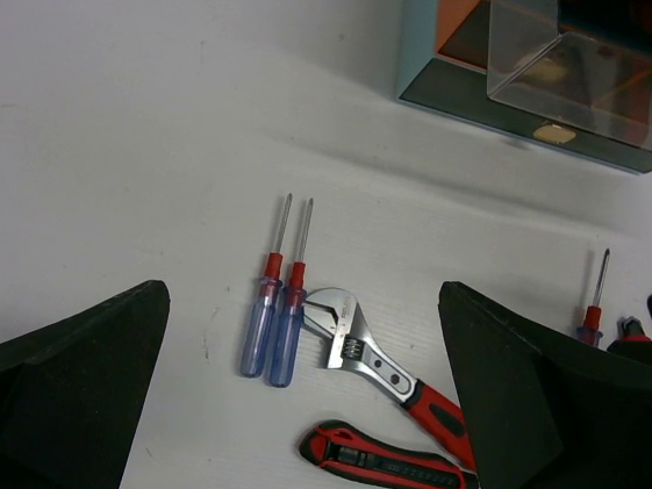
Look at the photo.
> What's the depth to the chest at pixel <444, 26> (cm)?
38.4
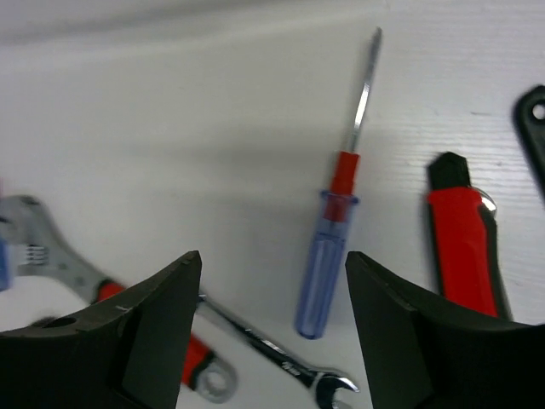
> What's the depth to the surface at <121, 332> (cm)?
7.5
